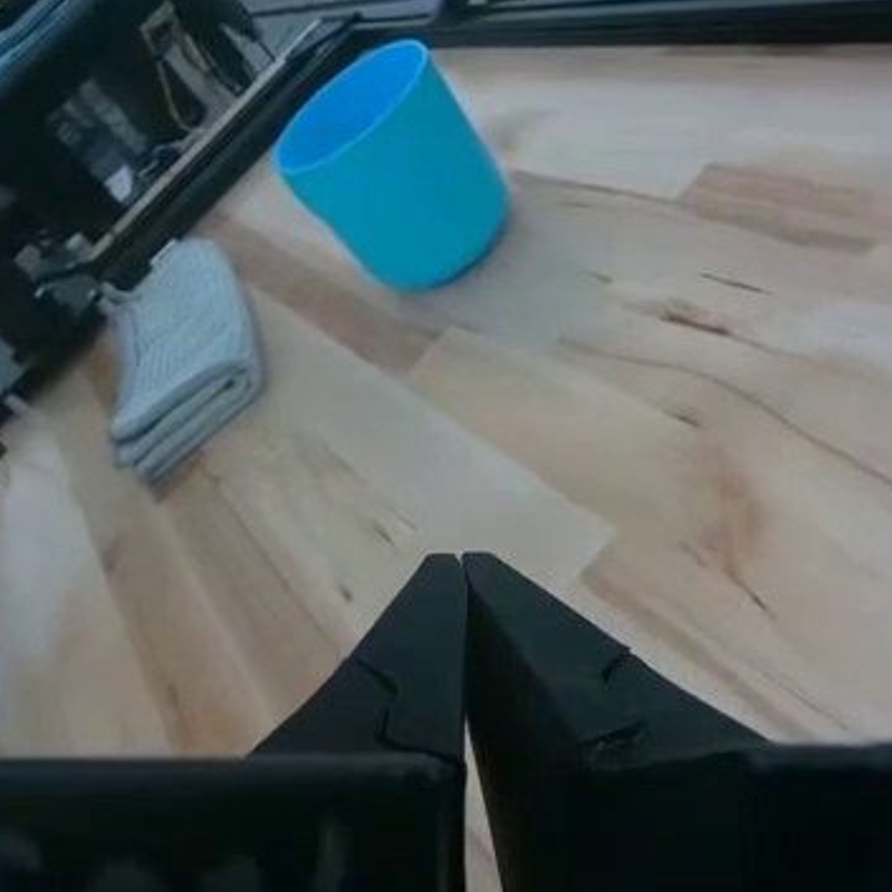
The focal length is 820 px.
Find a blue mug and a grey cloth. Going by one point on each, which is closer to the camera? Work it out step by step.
Blue mug: at (382, 157), depth ≈ 35.3 cm
Grey cloth: at (185, 327), depth ≈ 53.0 cm
Depths: 35.3 < 53.0
Answer: blue mug
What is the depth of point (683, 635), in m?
0.234
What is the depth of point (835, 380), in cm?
25.3
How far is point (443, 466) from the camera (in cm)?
33.6
